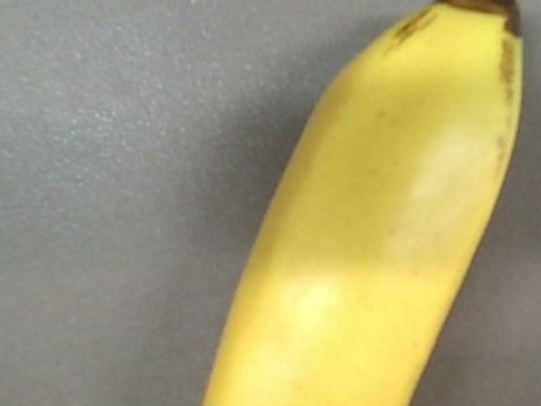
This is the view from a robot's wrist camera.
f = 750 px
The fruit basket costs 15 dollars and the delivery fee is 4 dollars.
<question>So which is further, point x=276, y=295 or point x=178, y=368?</question>
<answer>point x=178, y=368</answer>
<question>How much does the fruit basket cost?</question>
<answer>15 dollars</answer>
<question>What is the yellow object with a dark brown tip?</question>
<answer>The yellow object is a banana.</answer>
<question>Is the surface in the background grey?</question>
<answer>Yes, it is grey.</answer>
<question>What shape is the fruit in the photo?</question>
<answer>Long and slightly curved</answer>
<question>Estimate how far from the lens the banana at x=353, y=347 is. [millimeters] No need to be exact. Digits only.</question>
<answer>121</answer>
